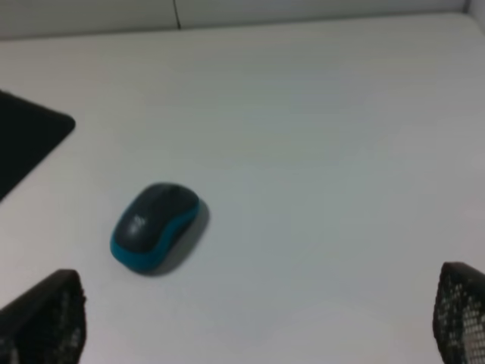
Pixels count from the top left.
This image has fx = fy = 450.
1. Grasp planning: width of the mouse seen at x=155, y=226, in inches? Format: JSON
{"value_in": 2.1}
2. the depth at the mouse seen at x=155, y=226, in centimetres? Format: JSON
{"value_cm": 40.2}
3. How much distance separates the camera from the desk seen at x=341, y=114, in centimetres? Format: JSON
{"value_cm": 55.6}
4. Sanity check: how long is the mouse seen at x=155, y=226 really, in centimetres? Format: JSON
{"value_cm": 9.2}
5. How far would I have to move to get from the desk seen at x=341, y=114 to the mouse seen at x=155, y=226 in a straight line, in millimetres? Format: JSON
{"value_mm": 279}
